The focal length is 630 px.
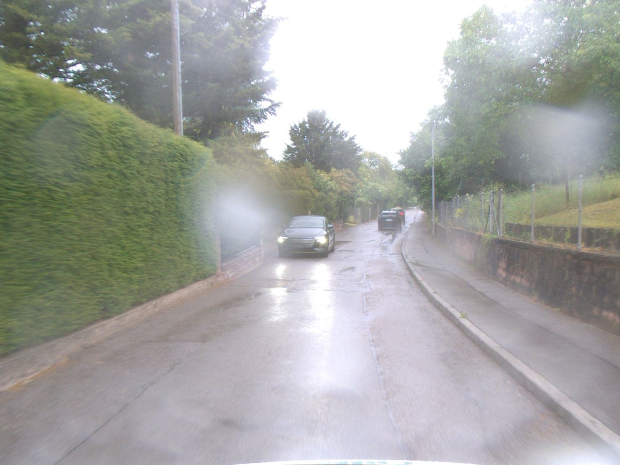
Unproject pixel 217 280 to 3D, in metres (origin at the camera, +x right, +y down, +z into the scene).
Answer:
(-2.09, 1.04, 14.26)

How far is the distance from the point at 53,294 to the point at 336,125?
4111 cm

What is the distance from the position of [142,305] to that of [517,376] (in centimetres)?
572

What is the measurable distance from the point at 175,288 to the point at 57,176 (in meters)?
4.94

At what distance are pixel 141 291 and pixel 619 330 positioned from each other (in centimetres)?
658

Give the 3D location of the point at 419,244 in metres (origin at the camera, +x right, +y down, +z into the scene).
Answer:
(4.94, 0.52, 28.07)

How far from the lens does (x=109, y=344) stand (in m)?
7.82

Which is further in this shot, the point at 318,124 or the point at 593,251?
the point at 318,124

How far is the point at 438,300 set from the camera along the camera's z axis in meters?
11.7

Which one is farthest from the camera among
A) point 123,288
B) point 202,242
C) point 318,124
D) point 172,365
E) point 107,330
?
point 318,124

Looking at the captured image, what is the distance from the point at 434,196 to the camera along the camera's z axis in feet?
113

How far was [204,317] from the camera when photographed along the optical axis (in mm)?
9986

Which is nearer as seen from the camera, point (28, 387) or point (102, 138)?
point (28, 387)

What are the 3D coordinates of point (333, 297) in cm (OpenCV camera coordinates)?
(48, 126, 1278)

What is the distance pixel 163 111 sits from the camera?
20.2 meters

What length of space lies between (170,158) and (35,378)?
4952mm

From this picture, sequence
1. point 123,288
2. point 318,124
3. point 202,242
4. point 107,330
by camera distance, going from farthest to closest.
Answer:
point 318,124 → point 202,242 → point 123,288 → point 107,330

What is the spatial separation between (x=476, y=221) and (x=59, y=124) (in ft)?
45.7

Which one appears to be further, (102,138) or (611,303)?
(611,303)

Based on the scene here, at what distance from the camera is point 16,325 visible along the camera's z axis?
5.94 meters

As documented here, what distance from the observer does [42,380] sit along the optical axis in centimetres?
627

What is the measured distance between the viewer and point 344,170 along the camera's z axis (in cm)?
4460

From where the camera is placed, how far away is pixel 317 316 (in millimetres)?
10251
